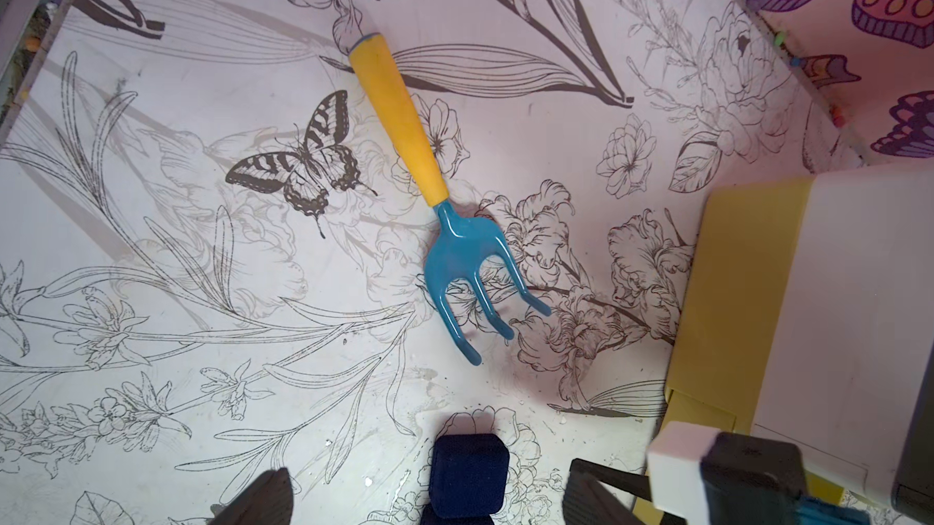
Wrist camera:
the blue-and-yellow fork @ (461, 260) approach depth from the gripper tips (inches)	7.1
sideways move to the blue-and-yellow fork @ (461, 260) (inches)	right 0.9
